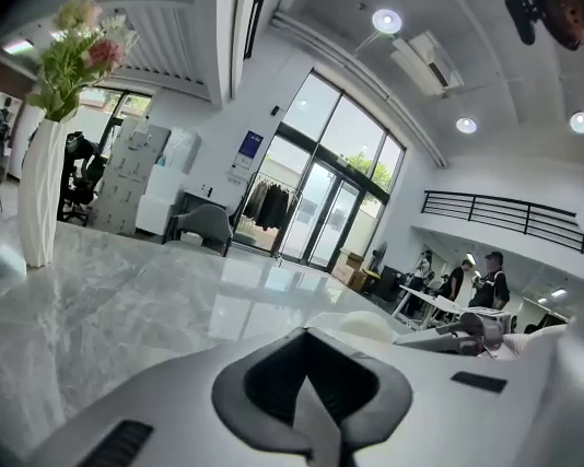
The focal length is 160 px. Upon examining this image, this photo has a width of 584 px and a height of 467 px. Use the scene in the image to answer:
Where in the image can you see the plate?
(331,324)

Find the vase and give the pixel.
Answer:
(37, 193)

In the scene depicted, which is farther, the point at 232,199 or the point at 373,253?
the point at 373,253

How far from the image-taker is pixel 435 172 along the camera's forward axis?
4.134m

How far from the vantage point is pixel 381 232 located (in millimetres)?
4057

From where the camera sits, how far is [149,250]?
35.0cm

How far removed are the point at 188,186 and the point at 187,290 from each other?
114.29 inches

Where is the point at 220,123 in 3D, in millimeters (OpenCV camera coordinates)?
(-1261, -1944, 2551)

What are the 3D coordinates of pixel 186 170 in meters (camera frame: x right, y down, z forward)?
(-1.693, -1.039, 2.387)

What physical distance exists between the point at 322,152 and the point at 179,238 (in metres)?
3.213

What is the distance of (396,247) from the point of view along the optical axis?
14.060 ft

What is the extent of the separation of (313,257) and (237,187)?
89.82 inches

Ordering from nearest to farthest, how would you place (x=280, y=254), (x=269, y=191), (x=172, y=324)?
(x=172, y=324)
(x=269, y=191)
(x=280, y=254)

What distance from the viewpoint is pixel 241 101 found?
8.446 feet

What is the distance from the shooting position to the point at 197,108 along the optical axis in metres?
2.367

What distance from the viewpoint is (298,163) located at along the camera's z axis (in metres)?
3.390

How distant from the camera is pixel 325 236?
12.819ft

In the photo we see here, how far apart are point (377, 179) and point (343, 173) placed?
3.734 feet

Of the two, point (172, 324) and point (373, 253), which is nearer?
point (172, 324)
